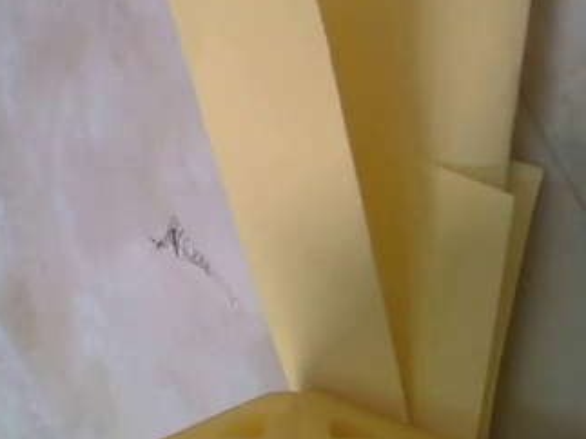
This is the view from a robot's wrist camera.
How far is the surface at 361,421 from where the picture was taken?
~8.3 cm.
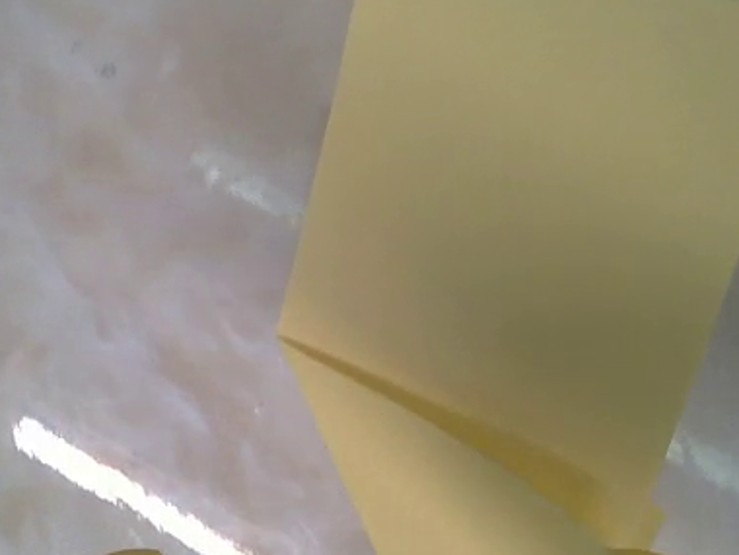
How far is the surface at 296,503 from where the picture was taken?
~18.9 cm.
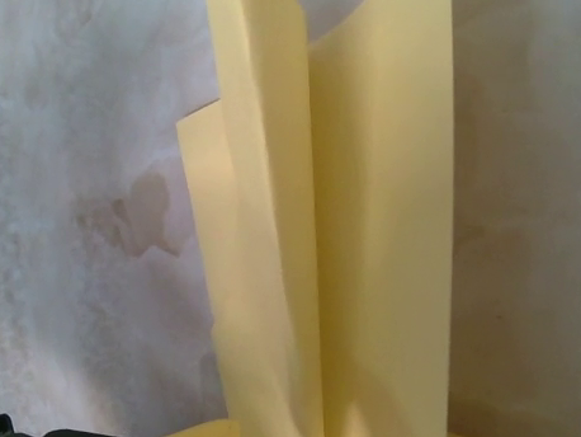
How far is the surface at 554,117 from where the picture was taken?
~7.0 cm.
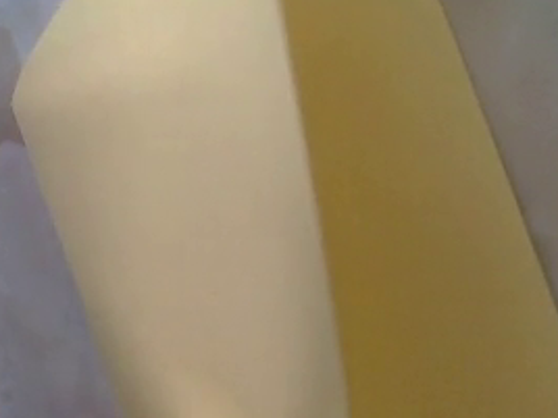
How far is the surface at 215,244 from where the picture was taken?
~11.9 cm.
